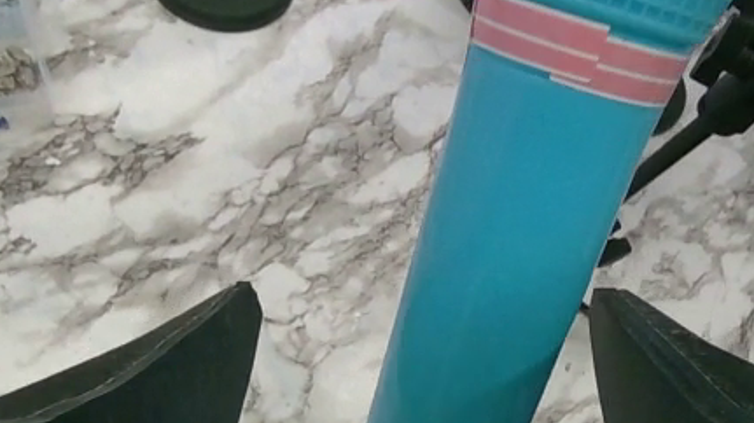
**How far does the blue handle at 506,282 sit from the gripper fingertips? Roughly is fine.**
Around 4 centimetres to the blue handle at 506,282.

